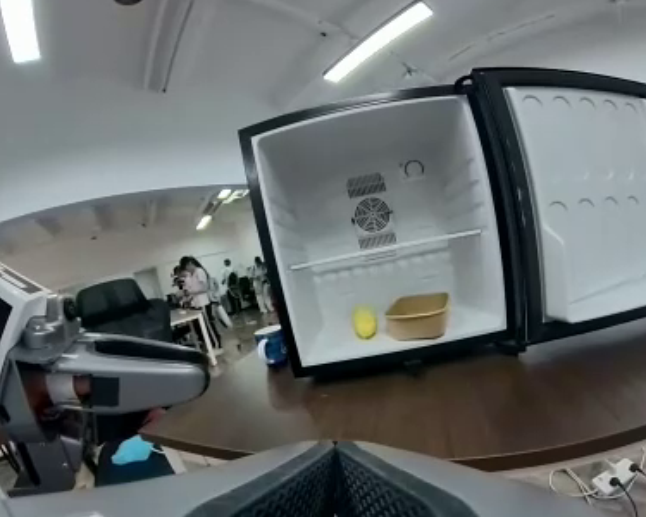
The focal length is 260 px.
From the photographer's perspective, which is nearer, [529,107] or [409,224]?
[529,107]

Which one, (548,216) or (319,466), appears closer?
(319,466)

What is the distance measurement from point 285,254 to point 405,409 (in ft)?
1.091

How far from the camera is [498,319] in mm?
407

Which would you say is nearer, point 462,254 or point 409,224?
point 462,254

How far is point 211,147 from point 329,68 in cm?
165.9

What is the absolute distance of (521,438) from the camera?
7.68 inches

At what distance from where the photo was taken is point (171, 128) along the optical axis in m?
2.803

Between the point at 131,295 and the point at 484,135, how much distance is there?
4.645 feet

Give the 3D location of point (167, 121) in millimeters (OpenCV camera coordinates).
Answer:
(-1820, -1668, 2772)

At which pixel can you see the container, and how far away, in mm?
(419,316), 414 mm

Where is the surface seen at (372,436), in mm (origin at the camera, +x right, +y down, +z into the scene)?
(61, 221, 273)

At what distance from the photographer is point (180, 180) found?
2918mm

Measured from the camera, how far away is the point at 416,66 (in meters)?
2.776

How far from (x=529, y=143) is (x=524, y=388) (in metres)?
0.373

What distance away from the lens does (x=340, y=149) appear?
1.832ft

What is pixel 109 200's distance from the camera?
8.576 feet

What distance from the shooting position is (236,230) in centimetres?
511.2
